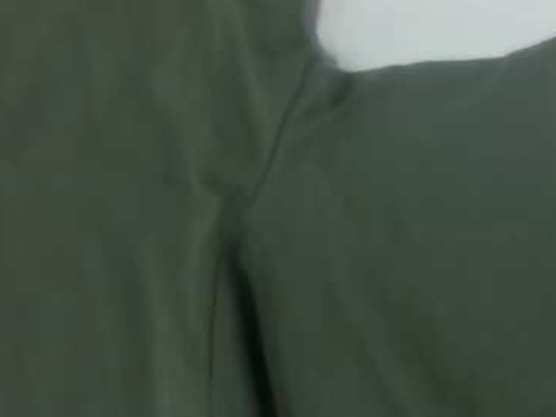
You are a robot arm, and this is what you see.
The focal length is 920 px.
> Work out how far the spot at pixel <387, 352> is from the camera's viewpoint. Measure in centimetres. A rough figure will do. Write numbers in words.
twenty-three centimetres
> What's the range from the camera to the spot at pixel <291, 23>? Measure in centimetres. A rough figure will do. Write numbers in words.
twenty-eight centimetres
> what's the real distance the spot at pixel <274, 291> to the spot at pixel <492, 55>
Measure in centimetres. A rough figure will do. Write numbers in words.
nine centimetres
